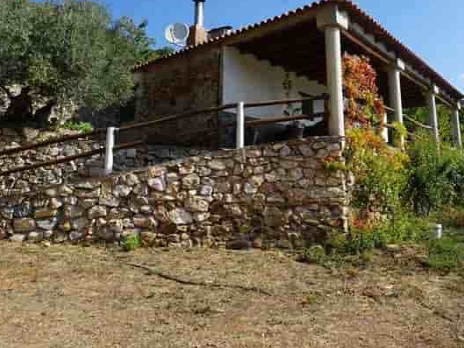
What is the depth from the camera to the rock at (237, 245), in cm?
694.9
